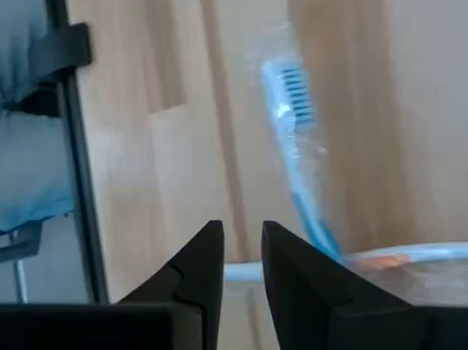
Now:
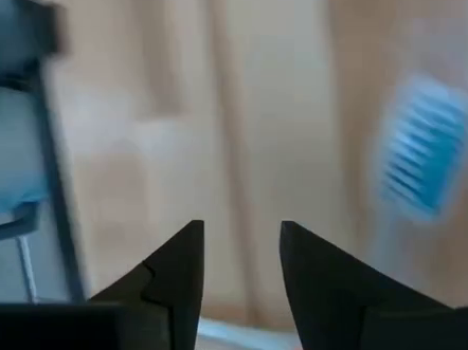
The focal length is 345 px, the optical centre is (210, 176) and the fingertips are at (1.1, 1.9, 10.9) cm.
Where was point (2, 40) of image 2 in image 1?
[38, 55]
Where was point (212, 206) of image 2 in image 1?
[213, 191]
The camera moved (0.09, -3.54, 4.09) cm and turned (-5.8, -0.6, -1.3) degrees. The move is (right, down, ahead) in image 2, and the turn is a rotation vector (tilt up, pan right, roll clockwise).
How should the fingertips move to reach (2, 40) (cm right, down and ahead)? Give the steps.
Same point in image 1: (38, 55)
Lens distortion: small
With the camera's turn undone = (38, 55) rotated by (5.8, 0.6, 1.3) degrees = (39, 11)
Parallax in x = 39 - 2 = 37 px
Pixels from centre = 39 - 210 = -171 px
Depth = (focal length * move right - pixels from centre * move ahead) / parallax = (345 * 0.09 - (-171) * 4.09) / 37 = (31.05 - (-699.39)) / 37 = 730.44 / 37 = 19.7 cm
Right of the camera: about -12.0 cm
Down from the camera: about -7.9 cm
Offset = (right, down, depth) - fingertips = (-12.0, -7.9, 19.7) - (1.1, 1.9, 10.9) = (-13.1, -9.8, 8.8) cm
Would closing now pinch that exact spot? no
